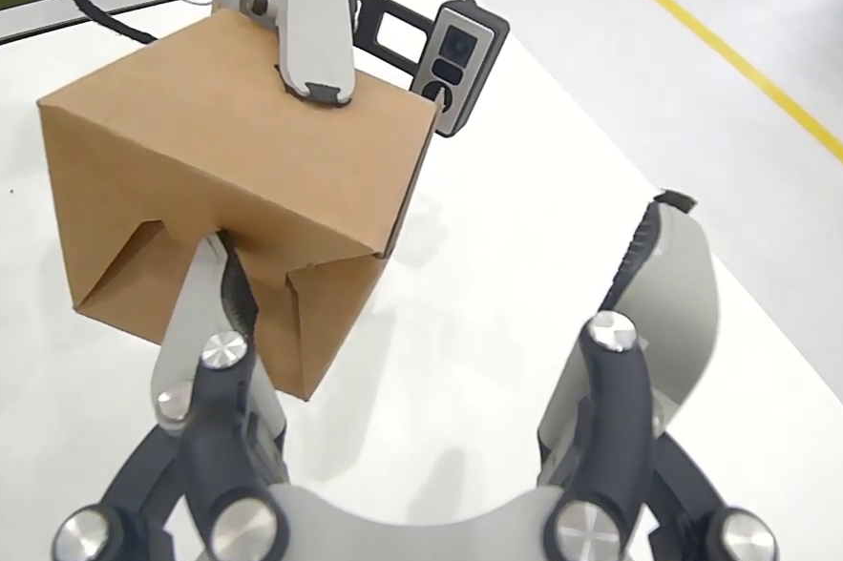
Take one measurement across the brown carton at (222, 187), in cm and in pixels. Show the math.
Physical size ~ 8.5 cm
Endpoints: (41, 119), (390, 251)
Apparent size = sqrt((390 - 41)**2 + (251 - 119)**2) = 373 px
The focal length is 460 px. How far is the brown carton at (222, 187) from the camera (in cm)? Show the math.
Distance from the camera = focal length * physical size / apparent size = 460 * 8.5 / 373 = 10.5 cm
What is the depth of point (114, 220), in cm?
11.7
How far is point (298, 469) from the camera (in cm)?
29.5
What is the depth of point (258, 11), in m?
0.161
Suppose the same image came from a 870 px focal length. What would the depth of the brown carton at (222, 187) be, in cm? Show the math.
Distance from the camera = focal length * physical size / apparent size = 870 * 8.5 / 373 = 19.8 cm
